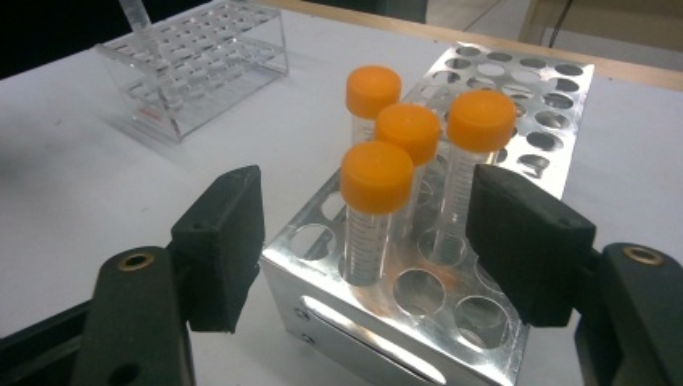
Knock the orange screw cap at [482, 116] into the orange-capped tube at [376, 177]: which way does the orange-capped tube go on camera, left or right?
left
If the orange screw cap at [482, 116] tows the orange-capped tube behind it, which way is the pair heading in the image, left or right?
right
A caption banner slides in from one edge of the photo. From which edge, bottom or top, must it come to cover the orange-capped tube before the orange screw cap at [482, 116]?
bottom
